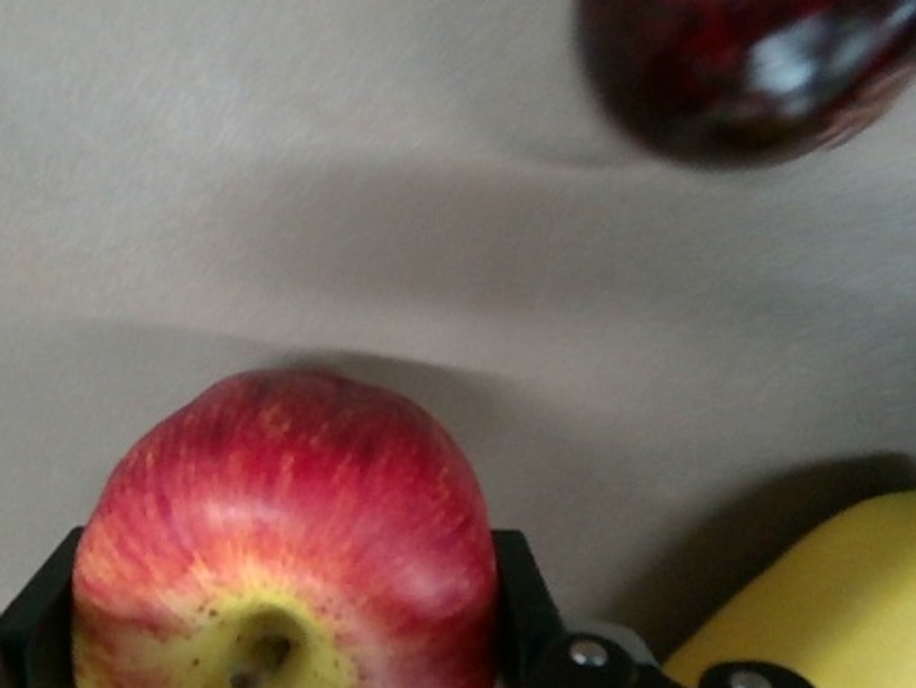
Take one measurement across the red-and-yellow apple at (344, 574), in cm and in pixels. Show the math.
Real span ≈ 6.7 cm
Edges: (72, 574), (496, 574)
Span in the image = 496 - 72 = 424 px
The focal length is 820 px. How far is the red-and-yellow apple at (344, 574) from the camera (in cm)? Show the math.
Depth = focal length * real span / span in the image = 820 * 6.7 / 424 = 13.0 cm
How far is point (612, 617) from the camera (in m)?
0.189
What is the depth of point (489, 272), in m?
0.183
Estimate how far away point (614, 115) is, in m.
0.147
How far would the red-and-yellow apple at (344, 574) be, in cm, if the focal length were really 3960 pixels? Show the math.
Depth = focal length * real span / span in the image = 3960 * 6.7 / 424 = 62.6 cm
